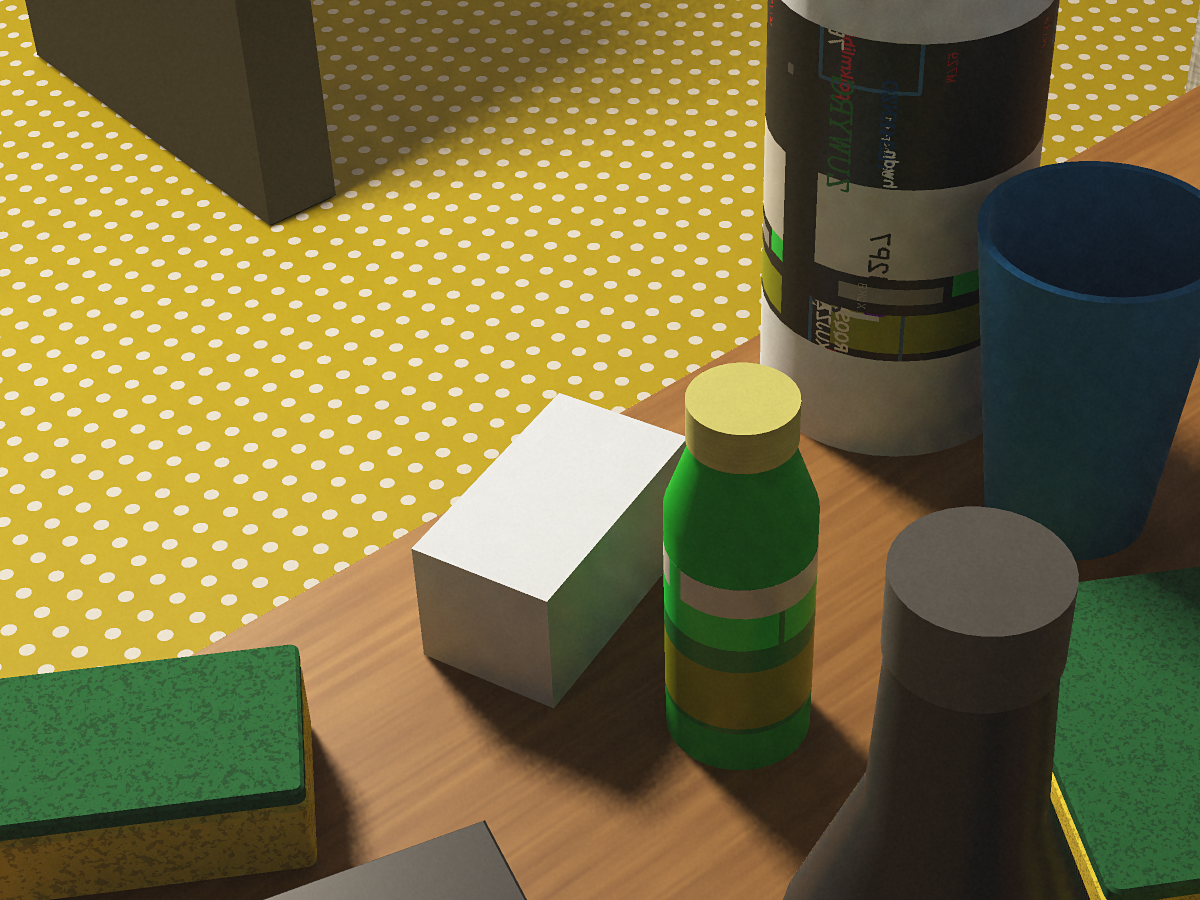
estimated 3D distance, the block @ (x=547, y=549) to the bottle @ (x=740, y=572) (inches) = 3.1
viewer distance to the cup @ (x=1086, y=356) (inches) = 24.1
deeper object, the surface at (x=678, y=730) vs the surface at (x=926, y=574) = surface at (x=678, y=730)
depth at the bottle @ (x=740, y=572) (inches) = 22.2
nearer item, the surface at (x=694, y=156) vs the block @ (x=547, y=549) = block @ (x=547, y=549)
d(the surface at (x=169, y=880), the cup @ (x=1086, y=356)) (inches) = 11.6
the surface at (x=745, y=133) z distance from camera (inches) = 83.1
